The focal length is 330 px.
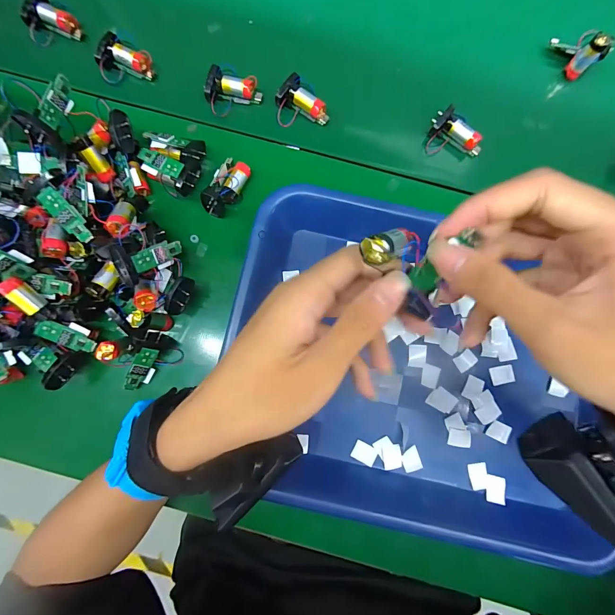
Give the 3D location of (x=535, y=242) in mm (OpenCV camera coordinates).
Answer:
(117, -33, 165)

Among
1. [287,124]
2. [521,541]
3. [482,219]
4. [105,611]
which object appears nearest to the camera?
[482,219]

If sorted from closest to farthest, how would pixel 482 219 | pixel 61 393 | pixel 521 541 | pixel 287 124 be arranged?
pixel 482 219, pixel 521 541, pixel 287 124, pixel 61 393

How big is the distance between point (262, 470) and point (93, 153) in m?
0.283

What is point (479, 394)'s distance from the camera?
0.948 ft

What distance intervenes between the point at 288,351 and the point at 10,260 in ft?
0.718

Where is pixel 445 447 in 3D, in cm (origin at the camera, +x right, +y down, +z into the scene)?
(12.0, 12.1, 28.6)

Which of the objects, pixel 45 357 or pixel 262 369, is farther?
pixel 45 357

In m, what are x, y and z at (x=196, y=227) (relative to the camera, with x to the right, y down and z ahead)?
(-0.103, -0.075, 0.314)

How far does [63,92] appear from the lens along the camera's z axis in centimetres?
26.6

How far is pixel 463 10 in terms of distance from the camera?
0.348 m

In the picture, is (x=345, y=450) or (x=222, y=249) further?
(x=222, y=249)

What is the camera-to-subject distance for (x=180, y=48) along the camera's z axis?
33.5 cm

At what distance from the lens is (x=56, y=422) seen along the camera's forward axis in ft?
1.267

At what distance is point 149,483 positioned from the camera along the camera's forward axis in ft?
0.611

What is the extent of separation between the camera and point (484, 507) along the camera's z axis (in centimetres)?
27.7

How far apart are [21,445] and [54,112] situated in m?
0.324

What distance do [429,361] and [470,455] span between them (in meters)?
0.087

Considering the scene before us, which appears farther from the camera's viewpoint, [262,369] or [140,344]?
[140,344]

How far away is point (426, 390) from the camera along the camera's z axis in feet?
0.947

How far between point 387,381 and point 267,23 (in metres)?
0.376

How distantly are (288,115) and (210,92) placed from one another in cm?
7.7

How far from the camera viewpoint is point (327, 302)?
0.168 m
